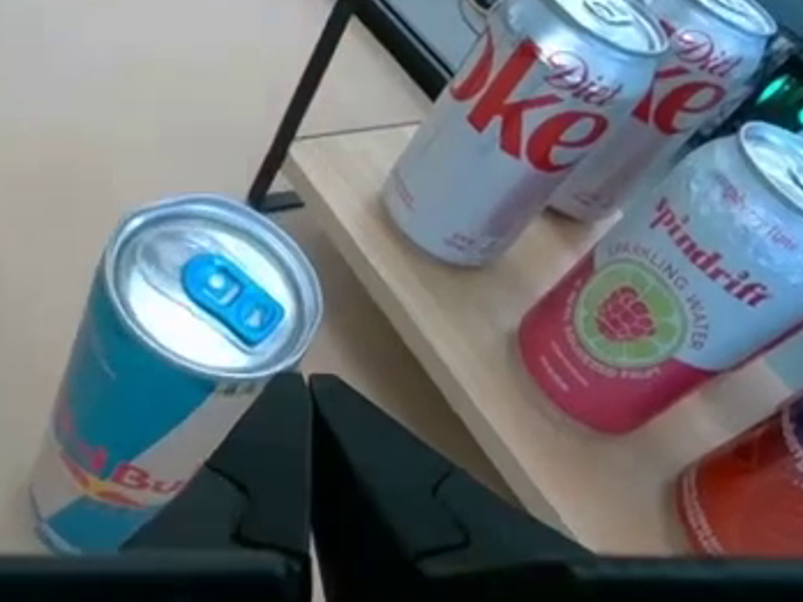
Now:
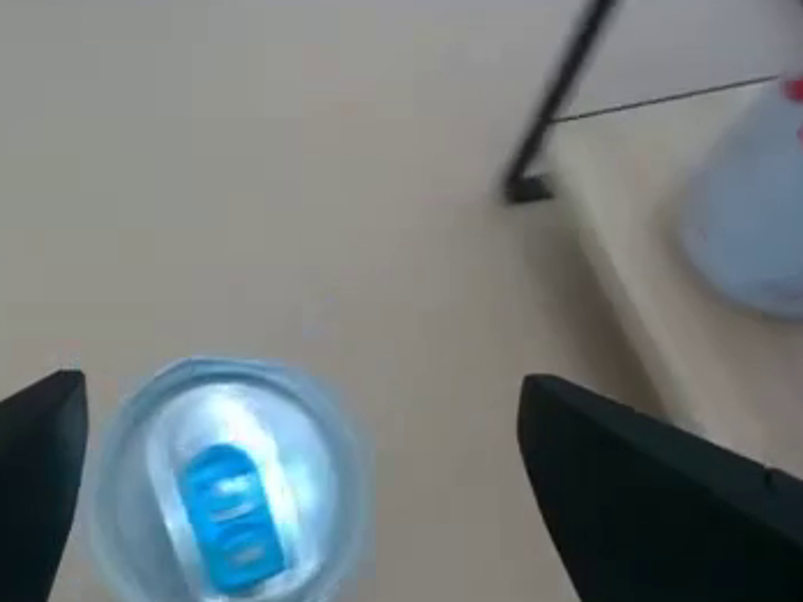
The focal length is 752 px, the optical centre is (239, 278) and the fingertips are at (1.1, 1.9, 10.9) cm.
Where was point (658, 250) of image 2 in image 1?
[380, 228]
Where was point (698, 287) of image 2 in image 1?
[410, 252]
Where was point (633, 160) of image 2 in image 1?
[350, 167]
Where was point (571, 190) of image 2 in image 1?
[314, 189]
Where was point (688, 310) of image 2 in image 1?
[410, 272]
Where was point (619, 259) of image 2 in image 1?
[359, 240]
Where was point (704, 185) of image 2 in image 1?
[405, 173]
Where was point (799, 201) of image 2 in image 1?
[467, 169]
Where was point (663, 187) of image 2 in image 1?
[373, 184]
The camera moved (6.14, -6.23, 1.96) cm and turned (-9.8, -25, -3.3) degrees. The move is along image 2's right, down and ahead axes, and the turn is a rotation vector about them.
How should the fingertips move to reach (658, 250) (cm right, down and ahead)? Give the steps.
Same point in image 1: (380, 228)
Lens distortion: small
With the camera's turn undone = (380, 228) rotated by (9.8, 25, 3.3) degrees = (798, 90)
Parallax in y = 90 - 250 = -160 px
Pixels from centre = 90 - 278 = -188 px
Depth = (focal length × move down - pixels from centre × move ahead) / parallax = (752 × (-6.23) - (-188) × 1.96) / (-160) = (-4684.96 - (-368.48)) / (-160) = -4316.48 / (-160) = 27.0 cm
Right of the camera = (x - centre x) × depth / focal length = (658 - 239) × 27.0 / 752 = 15.0 cm
Down from the camera = (y - centre y) × depth / focal length = (250 - 278) × 27.0 / 752 = -1.0 cm
From the fingertips = (right, down, depth) - fingertips = (15.0, -1.0, 27.0) - (1.1, 1.9, 10.9) = (13.9, -2.9, 16.1) cm
Between the fingers? no
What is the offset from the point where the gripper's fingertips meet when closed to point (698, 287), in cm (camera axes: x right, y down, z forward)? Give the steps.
Same point in image 1: (410, 252)
Lens distortion: small
With the camera's turn undone = (410, 252) rotated by (9.8, 25, 3.3) degrees = (839, 121)
Parallax in y = 121 - 287 = -166 px
Pixels from centre = 121 - 278 = -157 px
Depth = (focal length × move down - pixels from centre × move ahead) / parallax = (752 × (-6.23) - (-157) × 1.96) / (-166) = (-4684.96 - (-307.72)) / (-166) = -4377.24 / (-166) = 26.4 cm
Right of the camera = (x - centre x) × depth / focal length = (698 - 239) × 26.4 / 752 = 16.1 cm
Down from the camera = (y - centre y) × depth / focal length = (287 - 278) × 26.4 / 752 = 0.3 cm
From the fingertips = (right, down, depth) - fingertips = (16.1, 0.3, 26.4) - (1.1, 1.9, 10.9) = (15.0, -1.6, 15.5) cm
Between the fingers? no
